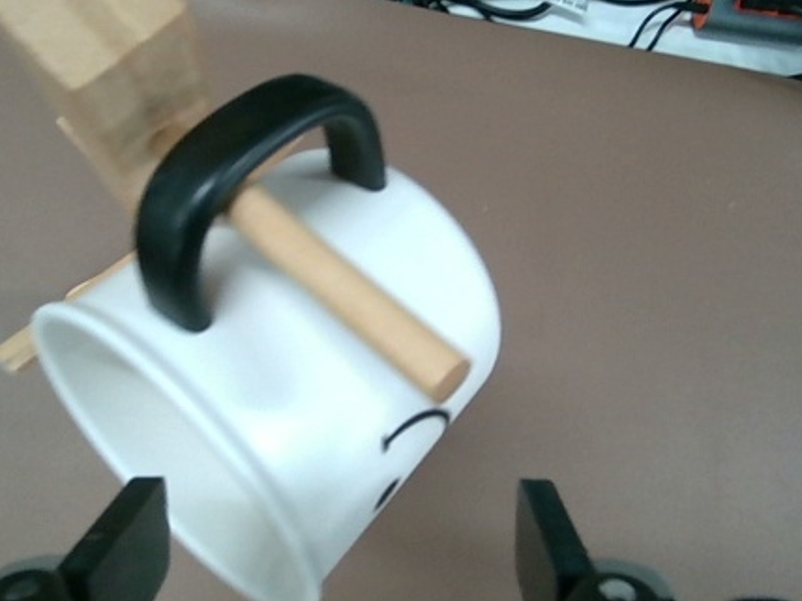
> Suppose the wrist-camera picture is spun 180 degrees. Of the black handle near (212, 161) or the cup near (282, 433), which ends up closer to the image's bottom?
the black handle
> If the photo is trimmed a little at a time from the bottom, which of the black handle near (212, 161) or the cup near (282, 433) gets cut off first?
the cup
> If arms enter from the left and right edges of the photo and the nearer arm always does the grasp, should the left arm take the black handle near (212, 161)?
yes
